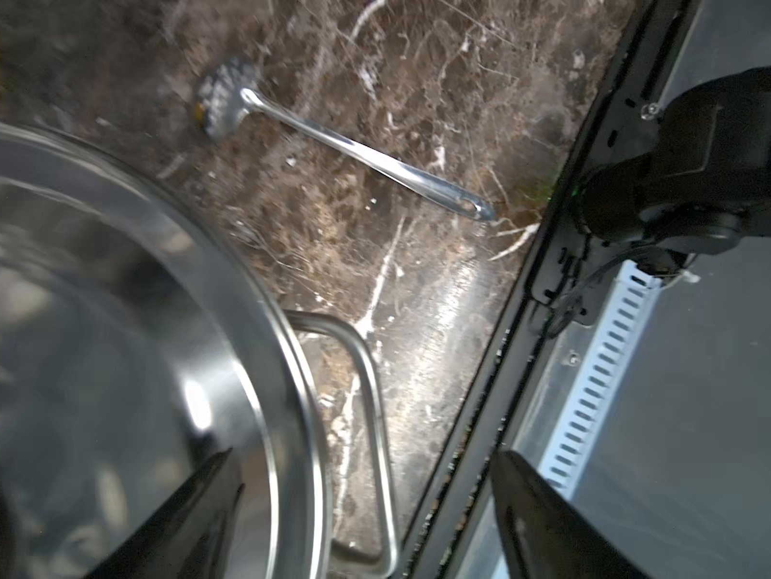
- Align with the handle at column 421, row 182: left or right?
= right
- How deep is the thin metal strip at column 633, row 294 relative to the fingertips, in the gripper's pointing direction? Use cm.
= 20.8
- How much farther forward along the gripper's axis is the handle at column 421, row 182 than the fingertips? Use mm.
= 234
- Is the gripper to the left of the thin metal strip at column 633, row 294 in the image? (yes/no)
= yes
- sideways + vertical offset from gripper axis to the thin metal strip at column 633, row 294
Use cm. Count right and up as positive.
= 25.8, -6.3
